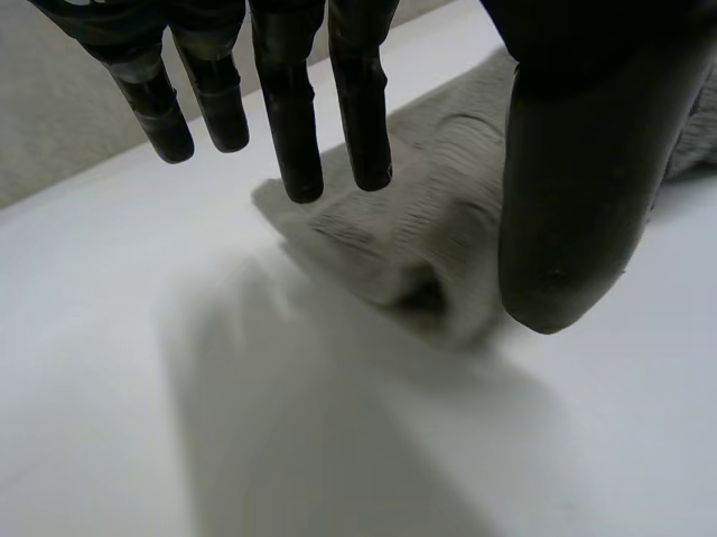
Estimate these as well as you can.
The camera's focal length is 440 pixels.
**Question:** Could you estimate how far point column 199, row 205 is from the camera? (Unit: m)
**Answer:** Approximately 0.421 m.

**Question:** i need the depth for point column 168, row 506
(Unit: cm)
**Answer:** About 21.8 cm.

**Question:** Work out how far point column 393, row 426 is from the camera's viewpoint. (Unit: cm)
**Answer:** About 22.3 cm.

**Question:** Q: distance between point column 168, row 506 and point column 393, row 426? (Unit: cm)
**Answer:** About 11.9 cm apart.

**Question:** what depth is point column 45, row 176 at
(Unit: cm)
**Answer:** Its depth is about 56.9 cm.

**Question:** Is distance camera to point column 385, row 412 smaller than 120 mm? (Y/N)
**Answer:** N

